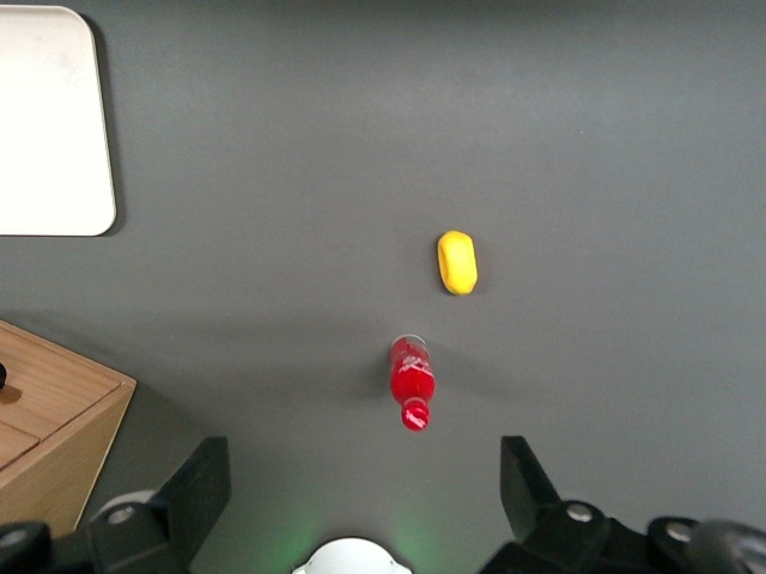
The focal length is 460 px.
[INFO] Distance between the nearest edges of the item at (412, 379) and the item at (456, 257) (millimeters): 75 mm
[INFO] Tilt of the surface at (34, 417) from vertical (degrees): 1°
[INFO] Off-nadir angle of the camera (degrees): 13°
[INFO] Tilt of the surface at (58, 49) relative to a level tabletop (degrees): 1°
